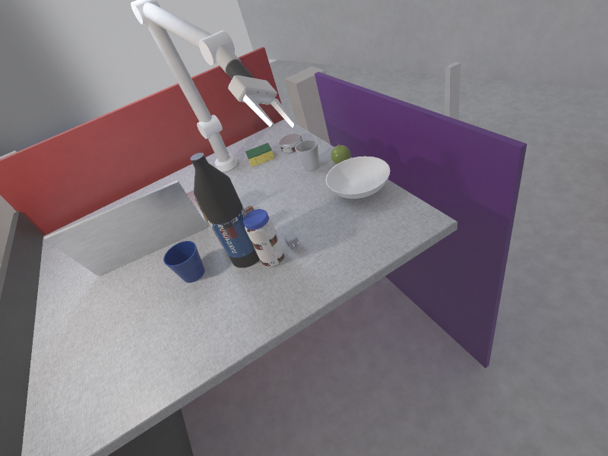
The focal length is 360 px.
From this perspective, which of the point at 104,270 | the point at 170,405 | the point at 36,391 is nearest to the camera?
the point at 170,405

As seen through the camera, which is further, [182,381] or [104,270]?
[104,270]

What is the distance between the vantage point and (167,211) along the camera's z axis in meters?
0.988

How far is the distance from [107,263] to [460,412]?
138.2 centimetres

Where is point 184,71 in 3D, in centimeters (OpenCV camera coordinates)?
(-38.1, -50.0, 115.7)

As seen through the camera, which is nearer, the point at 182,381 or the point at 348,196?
the point at 182,381

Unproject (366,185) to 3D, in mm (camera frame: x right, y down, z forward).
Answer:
(183, -123, 1060)

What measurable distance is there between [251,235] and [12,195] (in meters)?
0.980

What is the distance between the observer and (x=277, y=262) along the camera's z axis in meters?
0.906

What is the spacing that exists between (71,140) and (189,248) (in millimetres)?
682

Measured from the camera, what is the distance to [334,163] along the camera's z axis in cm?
117.2

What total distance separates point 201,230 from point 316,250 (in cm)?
39.6

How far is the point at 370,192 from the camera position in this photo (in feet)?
3.201

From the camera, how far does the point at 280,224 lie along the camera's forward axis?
103.3cm

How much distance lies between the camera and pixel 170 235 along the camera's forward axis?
1.068m

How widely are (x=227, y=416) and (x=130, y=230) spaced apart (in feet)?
3.528

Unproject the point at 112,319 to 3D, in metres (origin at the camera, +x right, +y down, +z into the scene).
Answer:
(-0.487, 0.232, 0.921)

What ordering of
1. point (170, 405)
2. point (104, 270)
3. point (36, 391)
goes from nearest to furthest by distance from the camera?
point (170, 405), point (36, 391), point (104, 270)

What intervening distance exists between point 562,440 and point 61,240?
1712 mm

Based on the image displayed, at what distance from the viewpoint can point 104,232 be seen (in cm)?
94.5

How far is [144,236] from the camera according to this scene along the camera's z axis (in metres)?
1.023

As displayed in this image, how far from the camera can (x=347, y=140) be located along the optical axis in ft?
5.163
